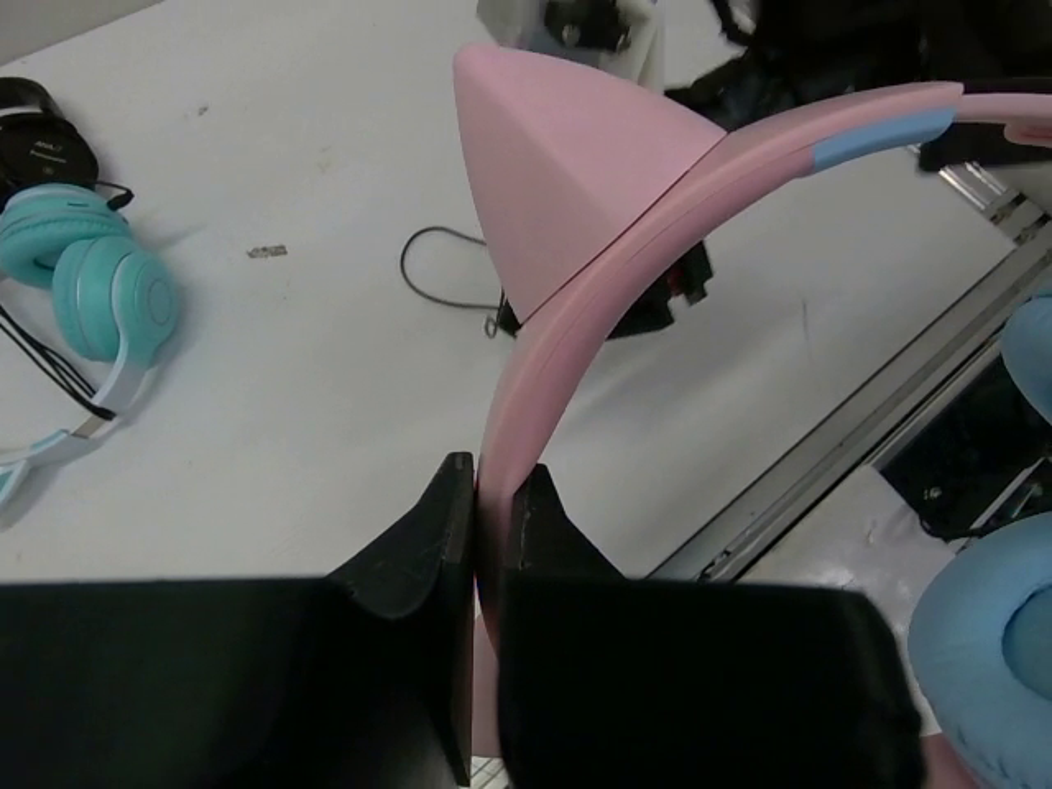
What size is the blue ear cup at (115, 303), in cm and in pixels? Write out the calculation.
Physical size ≈ 8.3 cm
Opposite edges: (115, 237), (115, 357)
Size in pixels = 357 - 237 = 120 px
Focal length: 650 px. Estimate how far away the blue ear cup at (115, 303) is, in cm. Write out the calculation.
Distance from the camera = focal length * physical size / size in pixels = 650 * 8.3 / 120 = 45.0 cm
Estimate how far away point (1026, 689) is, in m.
0.14
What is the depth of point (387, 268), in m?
0.53
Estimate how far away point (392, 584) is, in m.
0.07
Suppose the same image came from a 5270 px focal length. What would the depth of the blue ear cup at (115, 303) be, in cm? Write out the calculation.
Distance from the camera = focal length * physical size / size in pixels = 5270 * 8.3 / 120 = 364.5 cm
